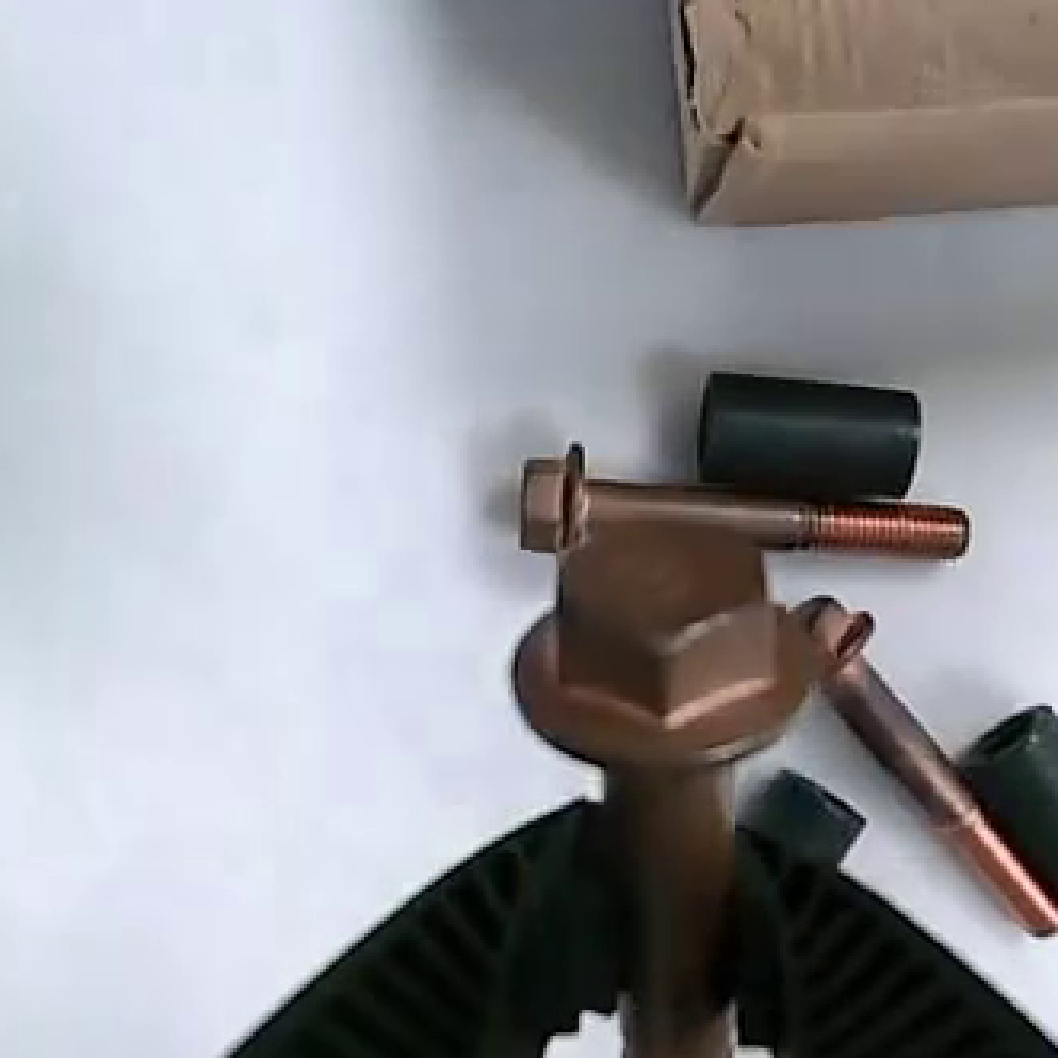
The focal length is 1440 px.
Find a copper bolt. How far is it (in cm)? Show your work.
Position in the image: (902, 746)
Endpoints: (812, 602), (1035, 934)
Size in pixels = √((1035 - 812)² + (934 - 602)²) = 400 px
Real size ≈ 7.2 cm
Depth = focal length × real size / size in pixels = 1440 × 7.2 / 400 = 25.9 cm
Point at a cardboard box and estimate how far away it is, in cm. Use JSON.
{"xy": [896, 46], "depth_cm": 23.5}
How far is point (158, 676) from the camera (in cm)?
23.8
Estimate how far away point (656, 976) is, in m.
0.117
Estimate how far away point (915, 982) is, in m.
0.105
